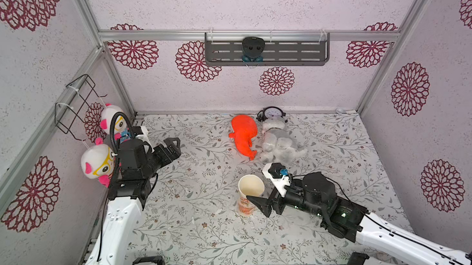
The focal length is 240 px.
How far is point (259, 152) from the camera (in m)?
1.079
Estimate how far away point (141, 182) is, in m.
0.580
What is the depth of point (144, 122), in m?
1.205
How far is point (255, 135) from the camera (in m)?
1.118
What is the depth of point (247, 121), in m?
1.089
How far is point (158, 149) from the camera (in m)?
0.702
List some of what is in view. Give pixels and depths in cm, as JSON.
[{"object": "black wire basket", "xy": [71, 113], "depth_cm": 76.9}, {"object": "small alarm clock", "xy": [268, 112], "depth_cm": 121.6}]
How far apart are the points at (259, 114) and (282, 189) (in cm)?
65.7
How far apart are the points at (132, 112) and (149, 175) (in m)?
0.702
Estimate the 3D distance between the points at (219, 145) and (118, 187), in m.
0.590
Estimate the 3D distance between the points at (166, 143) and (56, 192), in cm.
38.9
